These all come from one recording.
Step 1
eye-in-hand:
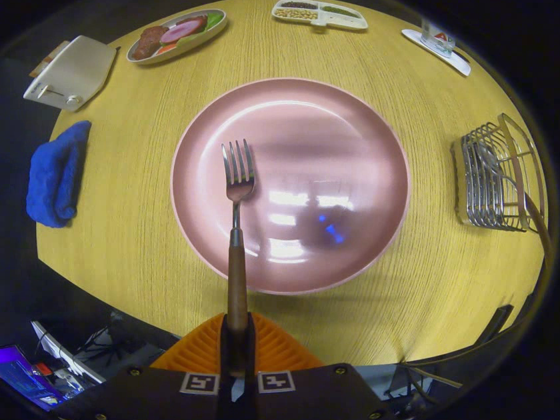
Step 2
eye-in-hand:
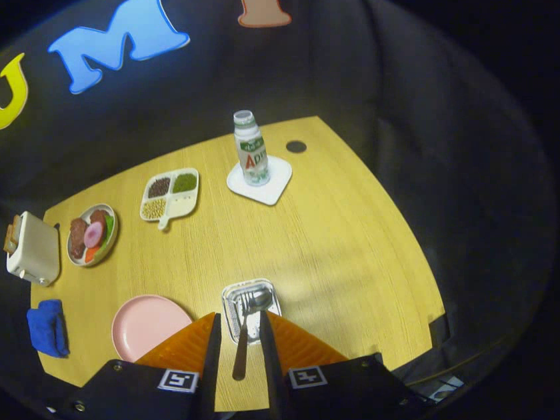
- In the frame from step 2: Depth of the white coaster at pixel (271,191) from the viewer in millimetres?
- The white coaster at pixel (271,191) sits about 451 millimeters away.
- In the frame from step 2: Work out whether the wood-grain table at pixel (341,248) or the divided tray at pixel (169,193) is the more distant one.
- The divided tray is the more distant one.
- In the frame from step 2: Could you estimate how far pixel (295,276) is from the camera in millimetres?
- 360 millimeters.
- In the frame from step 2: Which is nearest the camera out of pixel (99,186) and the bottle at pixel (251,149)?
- It looks like the bottle at pixel (251,149) is nearer.
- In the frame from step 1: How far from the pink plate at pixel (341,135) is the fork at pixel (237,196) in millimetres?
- They're about 112 millimeters apart.
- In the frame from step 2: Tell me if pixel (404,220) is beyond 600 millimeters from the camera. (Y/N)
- N
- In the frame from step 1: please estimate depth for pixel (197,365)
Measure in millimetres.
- I'd say 67 millimeters.
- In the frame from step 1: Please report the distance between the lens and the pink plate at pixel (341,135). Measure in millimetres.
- About 178 millimeters from the camera.
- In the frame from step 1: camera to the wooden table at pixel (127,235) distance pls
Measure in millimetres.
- Maybe 211 millimeters.
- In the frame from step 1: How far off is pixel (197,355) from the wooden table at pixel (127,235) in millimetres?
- I'd say 206 millimeters.
